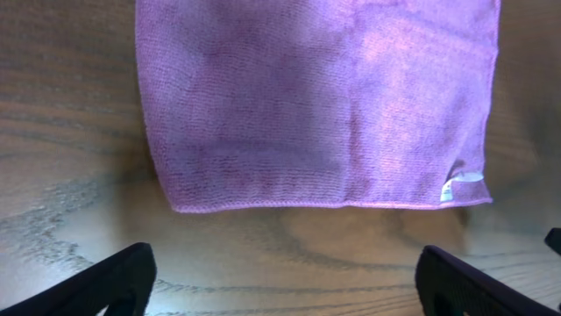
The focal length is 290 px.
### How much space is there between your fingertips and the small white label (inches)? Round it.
8 inches

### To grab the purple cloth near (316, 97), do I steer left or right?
Right

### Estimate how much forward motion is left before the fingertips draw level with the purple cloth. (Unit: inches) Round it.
4 inches

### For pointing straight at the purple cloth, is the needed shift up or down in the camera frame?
Up

